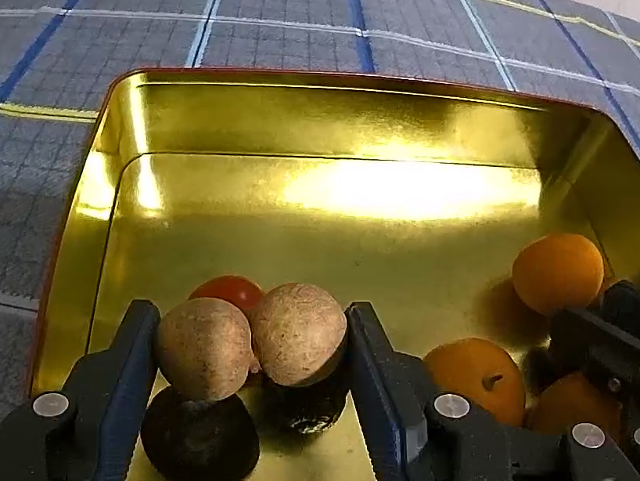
### In which direction, left or right, would the small brown fruit at (205, 359) travel across the frame if it were taken away from the middle?
left

### To blur out the small brown fruit at (205, 359) for privacy, which half of the image should I blur, left or right?
left

